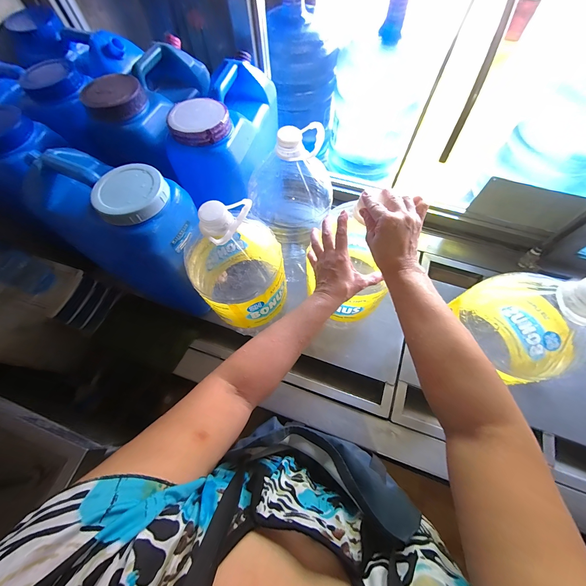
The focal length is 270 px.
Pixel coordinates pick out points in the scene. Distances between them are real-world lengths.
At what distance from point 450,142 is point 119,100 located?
0.63 m

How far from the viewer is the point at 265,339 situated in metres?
0.40

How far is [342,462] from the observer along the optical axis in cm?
27.3

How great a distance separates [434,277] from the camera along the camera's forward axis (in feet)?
2.97

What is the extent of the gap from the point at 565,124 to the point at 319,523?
3.588 ft

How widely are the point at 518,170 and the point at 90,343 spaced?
1.51 m

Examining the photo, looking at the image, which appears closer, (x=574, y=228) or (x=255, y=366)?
(x=255, y=366)

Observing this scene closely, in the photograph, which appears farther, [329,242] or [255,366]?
[329,242]

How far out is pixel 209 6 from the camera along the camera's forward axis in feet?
3.11

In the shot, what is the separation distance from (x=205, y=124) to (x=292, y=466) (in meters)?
0.58

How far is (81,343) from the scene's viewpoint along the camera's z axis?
0.91 meters

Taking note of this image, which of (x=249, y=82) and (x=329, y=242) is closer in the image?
(x=329, y=242)

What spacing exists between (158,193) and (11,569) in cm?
45.6

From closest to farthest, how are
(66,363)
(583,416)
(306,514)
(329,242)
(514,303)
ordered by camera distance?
(306,514)
(329,242)
(514,303)
(583,416)
(66,363)

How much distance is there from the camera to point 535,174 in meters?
0.85

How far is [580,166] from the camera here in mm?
774

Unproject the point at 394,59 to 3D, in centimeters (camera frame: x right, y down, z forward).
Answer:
(28.3, -65.4, 76.5)

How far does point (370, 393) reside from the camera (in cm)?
73.8

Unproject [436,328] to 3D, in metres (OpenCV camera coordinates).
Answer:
(0.169, 0.042, 0.322)

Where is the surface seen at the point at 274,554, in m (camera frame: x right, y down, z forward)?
(-0.014, 0.190, 0.199)

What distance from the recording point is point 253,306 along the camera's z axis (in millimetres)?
572

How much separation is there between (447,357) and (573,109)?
883 mm

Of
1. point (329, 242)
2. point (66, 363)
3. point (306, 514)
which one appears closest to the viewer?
point (306, 514)
